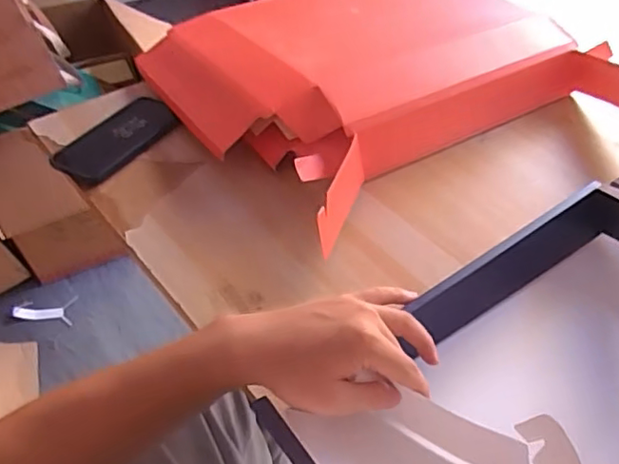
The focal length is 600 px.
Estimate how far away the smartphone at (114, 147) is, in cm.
74.6
